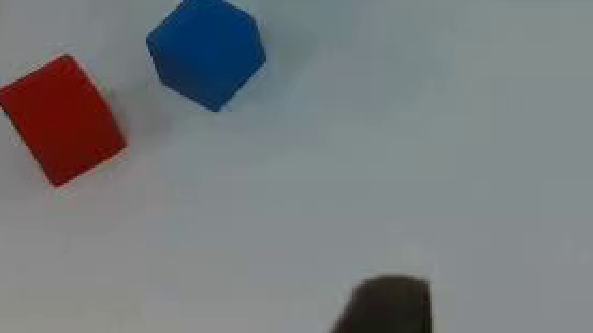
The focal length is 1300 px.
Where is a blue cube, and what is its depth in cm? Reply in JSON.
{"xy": [205, 48], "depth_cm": 46.7}
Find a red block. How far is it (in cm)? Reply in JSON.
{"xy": [52, 104], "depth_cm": 45.4}
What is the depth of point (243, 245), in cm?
44.5
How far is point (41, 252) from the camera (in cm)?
44.7
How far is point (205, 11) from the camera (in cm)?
47.6
